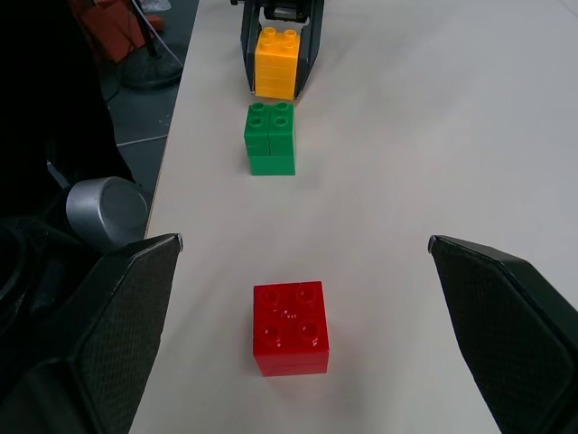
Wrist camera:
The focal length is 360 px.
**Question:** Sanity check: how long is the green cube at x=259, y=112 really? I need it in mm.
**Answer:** ~35 mm

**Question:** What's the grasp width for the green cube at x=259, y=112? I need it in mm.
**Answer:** ~15 mm

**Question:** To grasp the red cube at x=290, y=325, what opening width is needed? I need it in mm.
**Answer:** ~30 mm

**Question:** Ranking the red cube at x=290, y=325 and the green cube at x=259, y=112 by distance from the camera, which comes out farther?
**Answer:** the green cube

